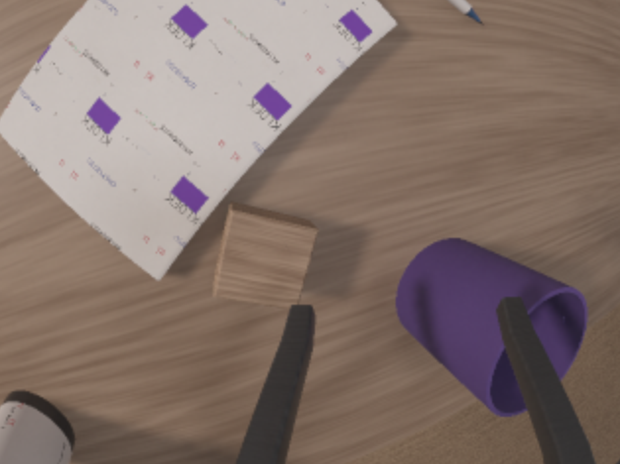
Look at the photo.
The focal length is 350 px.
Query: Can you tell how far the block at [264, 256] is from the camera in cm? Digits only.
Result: 18.8
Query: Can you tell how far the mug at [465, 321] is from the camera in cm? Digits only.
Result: 17.4
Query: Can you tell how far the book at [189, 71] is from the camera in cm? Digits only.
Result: 17.0
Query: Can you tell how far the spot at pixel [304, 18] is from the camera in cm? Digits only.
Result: 17.6
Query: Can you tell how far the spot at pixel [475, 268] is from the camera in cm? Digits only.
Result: 19.4
